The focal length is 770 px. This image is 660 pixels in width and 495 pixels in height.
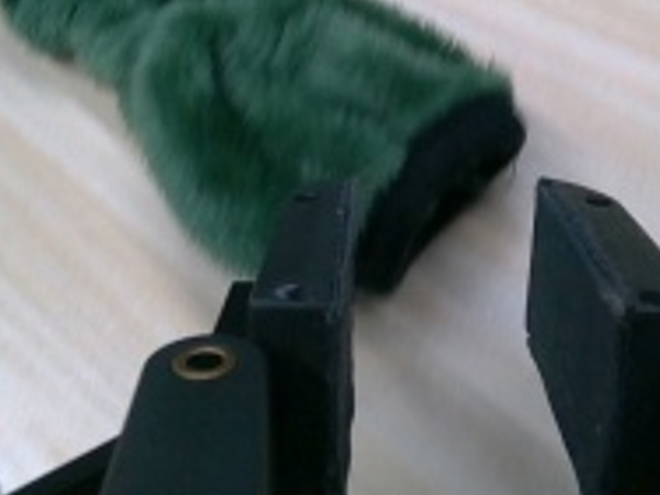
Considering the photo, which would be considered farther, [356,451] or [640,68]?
[640,68]

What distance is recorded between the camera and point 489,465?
131 millimetres

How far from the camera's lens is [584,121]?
15.9cm

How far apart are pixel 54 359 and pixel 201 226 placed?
41mm

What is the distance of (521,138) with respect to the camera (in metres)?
0.143

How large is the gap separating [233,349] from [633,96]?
0.122 metres

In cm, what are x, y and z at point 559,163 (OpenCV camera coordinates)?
(4.8, -1.8, 15.5)

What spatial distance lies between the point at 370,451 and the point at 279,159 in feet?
0.179

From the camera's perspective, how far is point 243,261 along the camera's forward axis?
0.458ft

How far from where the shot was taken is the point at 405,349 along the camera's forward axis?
143mm

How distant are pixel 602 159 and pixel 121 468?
124 millimetres

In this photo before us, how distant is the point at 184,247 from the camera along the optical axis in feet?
0.526

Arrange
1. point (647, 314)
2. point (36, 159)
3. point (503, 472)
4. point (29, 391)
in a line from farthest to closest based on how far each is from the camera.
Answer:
1. point (36, 159)
2. point (29, 391)
3. point (503, 472)
4. point (647, 314)

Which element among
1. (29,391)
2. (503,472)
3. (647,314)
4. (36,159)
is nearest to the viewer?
(647,314)

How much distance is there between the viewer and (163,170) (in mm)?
149

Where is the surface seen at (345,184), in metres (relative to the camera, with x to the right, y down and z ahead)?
(0.002, -0.008, 0.097)

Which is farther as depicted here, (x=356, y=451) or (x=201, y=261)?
(x=201, y=261)

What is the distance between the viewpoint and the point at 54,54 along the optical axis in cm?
18.7

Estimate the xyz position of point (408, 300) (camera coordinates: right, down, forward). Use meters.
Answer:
(0.015, 0.010, 0.147)

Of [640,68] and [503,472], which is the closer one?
[503,472]

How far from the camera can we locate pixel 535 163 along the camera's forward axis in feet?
0.513

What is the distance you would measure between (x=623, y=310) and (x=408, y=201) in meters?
0.060

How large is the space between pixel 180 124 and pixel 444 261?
5.7 centimetres
